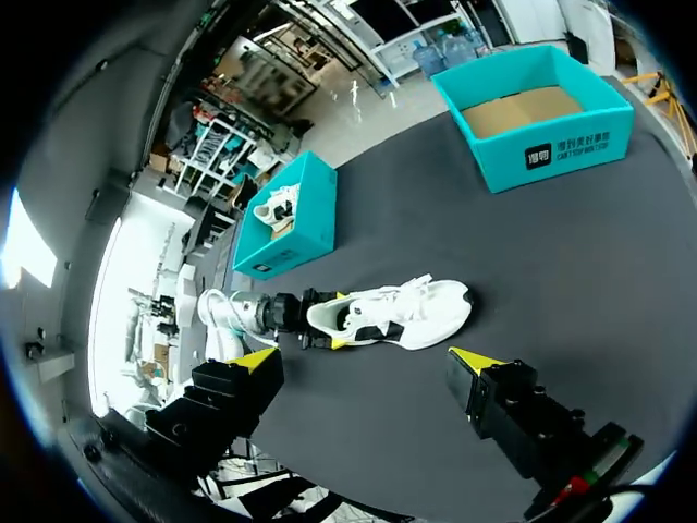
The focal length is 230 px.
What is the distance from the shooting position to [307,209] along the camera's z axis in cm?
55.6

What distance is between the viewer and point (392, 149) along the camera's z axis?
0.591 metres

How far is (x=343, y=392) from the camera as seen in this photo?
0.454m

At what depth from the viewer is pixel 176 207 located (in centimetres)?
340.7

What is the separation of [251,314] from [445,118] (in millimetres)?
697

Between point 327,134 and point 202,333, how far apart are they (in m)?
2.700

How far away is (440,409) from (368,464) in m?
0.217

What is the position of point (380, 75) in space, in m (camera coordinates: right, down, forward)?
(0.197, -2.569, 2.254)

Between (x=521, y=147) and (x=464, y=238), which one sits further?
(x=464, y=238)

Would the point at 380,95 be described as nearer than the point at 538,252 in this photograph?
No

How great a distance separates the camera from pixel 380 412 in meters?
0.389

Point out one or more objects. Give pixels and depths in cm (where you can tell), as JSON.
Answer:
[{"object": "empty box", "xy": [555, 153]}, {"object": "sneaker", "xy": [404, 317], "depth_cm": 34.9}]

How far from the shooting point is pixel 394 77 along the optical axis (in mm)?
1938

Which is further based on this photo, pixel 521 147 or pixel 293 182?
pixel 293 182

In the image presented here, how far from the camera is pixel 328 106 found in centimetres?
305.8

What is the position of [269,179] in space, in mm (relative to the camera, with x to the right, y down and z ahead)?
(-1598, -1474, 3360)

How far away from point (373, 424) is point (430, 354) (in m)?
0.194

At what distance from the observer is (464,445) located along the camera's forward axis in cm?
27.6
